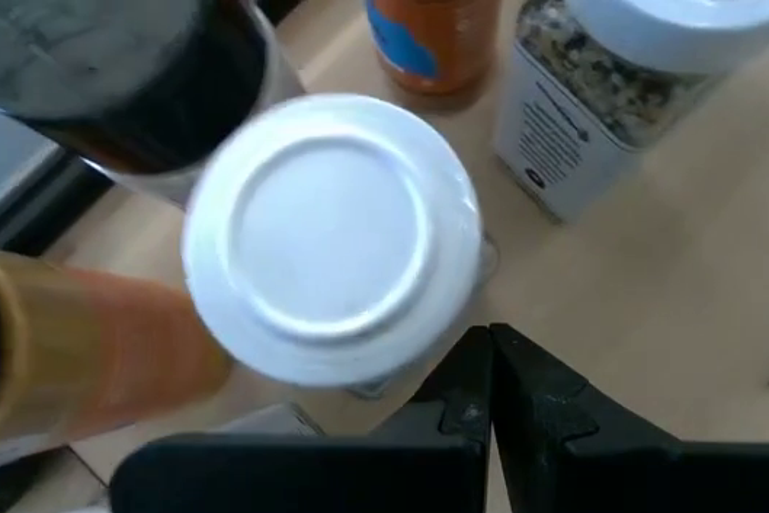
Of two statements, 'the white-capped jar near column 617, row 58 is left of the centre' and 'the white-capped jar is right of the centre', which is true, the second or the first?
The second
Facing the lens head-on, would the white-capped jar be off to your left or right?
Left
